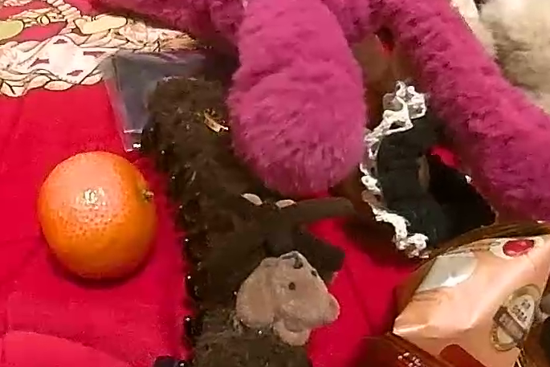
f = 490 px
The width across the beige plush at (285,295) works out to 0.020 metres.
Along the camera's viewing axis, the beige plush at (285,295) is 0.111 metres out.
